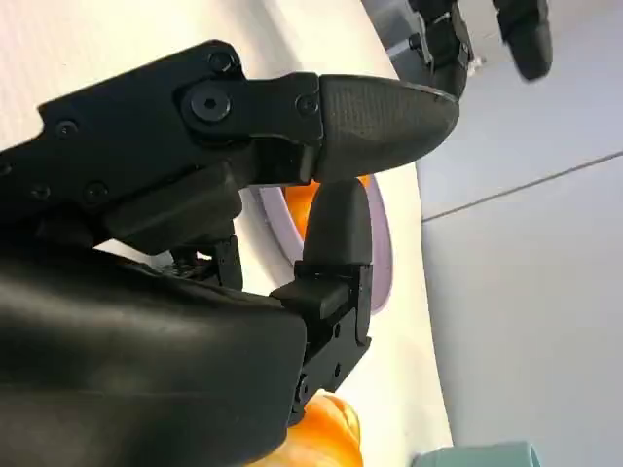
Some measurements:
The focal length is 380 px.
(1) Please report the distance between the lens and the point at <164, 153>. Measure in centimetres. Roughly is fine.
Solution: 6 centimetres.
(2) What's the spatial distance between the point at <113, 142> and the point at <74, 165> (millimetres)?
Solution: Close to 7 millimetres.
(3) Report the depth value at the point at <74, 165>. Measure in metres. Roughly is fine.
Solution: It's about 0.06 metres away.
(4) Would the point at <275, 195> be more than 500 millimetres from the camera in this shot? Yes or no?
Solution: No
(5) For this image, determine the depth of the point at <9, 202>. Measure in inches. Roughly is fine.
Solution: I'd estimate 2 inches.
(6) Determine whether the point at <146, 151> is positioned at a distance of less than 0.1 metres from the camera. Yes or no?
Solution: Yes
